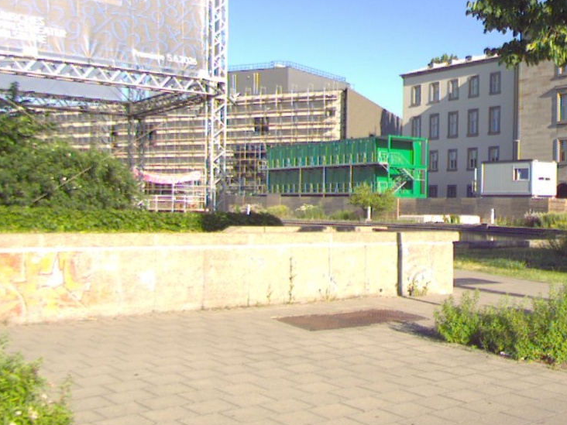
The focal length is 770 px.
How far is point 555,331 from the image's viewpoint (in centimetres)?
672

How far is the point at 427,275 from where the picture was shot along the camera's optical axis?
1166 cm

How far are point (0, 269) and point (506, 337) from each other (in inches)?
207

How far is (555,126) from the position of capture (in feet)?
234

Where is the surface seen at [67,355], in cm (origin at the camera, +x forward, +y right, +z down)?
(702, -177, 117)

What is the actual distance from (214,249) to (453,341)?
11.4 feet

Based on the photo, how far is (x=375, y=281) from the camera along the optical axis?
11.2 metres

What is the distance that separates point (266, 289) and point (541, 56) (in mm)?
4545

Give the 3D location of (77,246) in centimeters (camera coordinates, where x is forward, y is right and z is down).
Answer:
(916, -220, 37)

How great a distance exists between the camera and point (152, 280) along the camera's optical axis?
9548 mm

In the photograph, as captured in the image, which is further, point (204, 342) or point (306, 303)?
point (306, 303)

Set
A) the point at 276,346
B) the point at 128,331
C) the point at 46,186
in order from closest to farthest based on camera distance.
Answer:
the point at 276,346
the point at 128,331
the point at 46,186

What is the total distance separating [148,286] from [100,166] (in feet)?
22.3

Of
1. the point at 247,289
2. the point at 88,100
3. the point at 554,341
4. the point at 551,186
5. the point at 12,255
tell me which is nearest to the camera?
the point at 554,341

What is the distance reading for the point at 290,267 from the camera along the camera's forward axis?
10.4 metres

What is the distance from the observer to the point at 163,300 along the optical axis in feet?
31.6

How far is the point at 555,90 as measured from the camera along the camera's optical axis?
7131cm

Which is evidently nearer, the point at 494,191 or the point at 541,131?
the point at 494,191

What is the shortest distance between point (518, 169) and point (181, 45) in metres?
49.1

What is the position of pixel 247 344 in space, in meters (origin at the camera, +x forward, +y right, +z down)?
(7.47, -0.32, 1.20)

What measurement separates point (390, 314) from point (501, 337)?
225cm

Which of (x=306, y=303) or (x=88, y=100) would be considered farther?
(x=88, y=100)

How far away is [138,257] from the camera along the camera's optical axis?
31.0 ft
